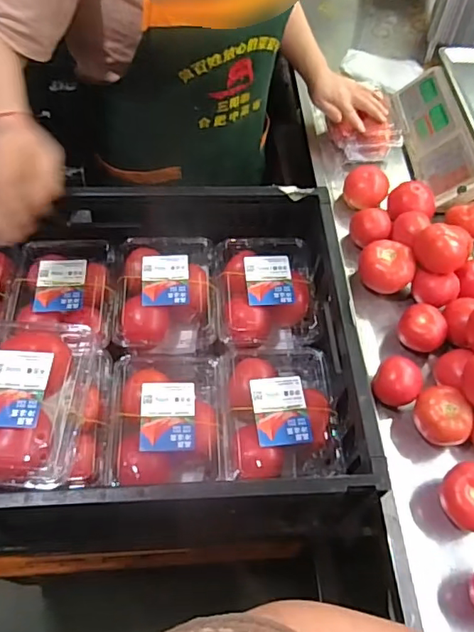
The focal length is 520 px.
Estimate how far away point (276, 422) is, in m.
0.587
